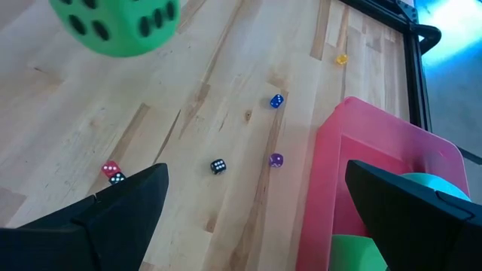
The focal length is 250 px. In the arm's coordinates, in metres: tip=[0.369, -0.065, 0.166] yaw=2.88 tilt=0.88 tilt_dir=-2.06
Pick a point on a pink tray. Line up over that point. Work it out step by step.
Pink tray: at (362, 135)
Spot straight below the gripper: (205, 228)
Error right in the picture ≈ 0.217 m
Error up in the picture ≈ 0.133 m
Picture right, in the arm's axes = (cos(yaw), sin(yaw)) = (cos(2.88), sin(2.88)) = (-0.966, 0.259)
Picture up, in the arm's axes = (-sin(yaw), cos(yaw)) = (-0.259, -0.966)
Move = error right × picture right + error up × picture up = 0.217 × (-0.966, 0.259) + 0.133 × (-0.259, -0.966) = (-0.244, -0.072) m
New position = tip + move = (0.369, -0.065) + (-0.244, -0.072) = (0.125, -0.137) m
Length of the move = √((-0.244)² + (-0.072)²) = 0.254 m
Lined up before the move (within 0.02 m)? 0.254 ≥ 0.02, so no
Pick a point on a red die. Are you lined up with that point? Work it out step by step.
Red die: at (111, 168)
Spot straight below the gripper: (205, 228)
Error right in the picture ≈ -0.101 m
Error up in the picture ≈ 0.052 m
Picture right, in the arm's axes = (cos(yaw), sin(yaw)) = (cos(2.88), sin(2.88)) = (-0.966, 0.259)
Picture up, in the arm's axes = (-sin(yaw), cos(yaw)) = (-0.259, -0.966)
Move = error right × picture right + error up × picture up = -0.101 × (-0.966, 0.259) + 0.052 × (-0.259, -0.966) = (0.084, -0.076) m
New position = tip + move = (0.369, -0.065) + (0.084, -0.076) = (0.453, -0.141) m
Length of the move = √(0.084² + (-0.076)²) = 0.113 m
Lined up (within 0.02 m)? 0.113 ≥ 0.02, so no
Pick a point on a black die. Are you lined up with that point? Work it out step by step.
Black die: at (218, 165)
Spot straight below the gripper: (205, 228)
Error right in the picture ≈ 0.008 m
Error up in the picture ≈ 0.065 m
Picture right, in the arm's axes = (cos(yaw), sin(yaw)) = (cos(2.88), sin(2.88)) = (-0.966, 0.259)
Picture up, in the arm's axes = (-sin(yaw), cos(yaw)) = (-0.259, -0.966)
Move = error right × picture right + error up × picture up = 0.008 × (-0.966, 0.259) + 0.065 × (-0.259, -0.966) = (-0.025, -0.061) m
New position = tip + move = (0.369, -0.065) + (-0.025, -0.061) = (0.344, -0.126) m
Length of the move = √((-0.025)² + (-0.061)²) = 0.066 m
Lined up (within 0.02 m)? 0.066 ≥ 0.02, so no
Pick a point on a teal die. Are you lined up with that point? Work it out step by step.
Teal die: at (98, 18)
Spot straight below the gripper: (205, 228)
Error right in the picture ≈ -0.112 m
Error up in the picture ≈ 0.135 m
Picture right, in the arm's axes = (cos(yaw), sin(yaw)) = (cos(2.88), sin(2.88)) = (-0.966, 0.259)
Picture up, in the arm's axes = (-sin(yaw), cos(yaw)) = (-0.259, -0.966)
Move = error right × picture right + error up × picture up = -0.112 × (-0.966, 0.259) + 0.135 × (-0.259, -0.966) = (0.073, -0.159) m
New position = tip + move = (0.369, -0.065) + (0.073, -0.159) = (0.442, -0.224) m
Length of the move = √(0.073² + (-0.159)²) = 0.175 m
Lined up (within 0.02 m)? 0.175 ≥ 0.02, so no
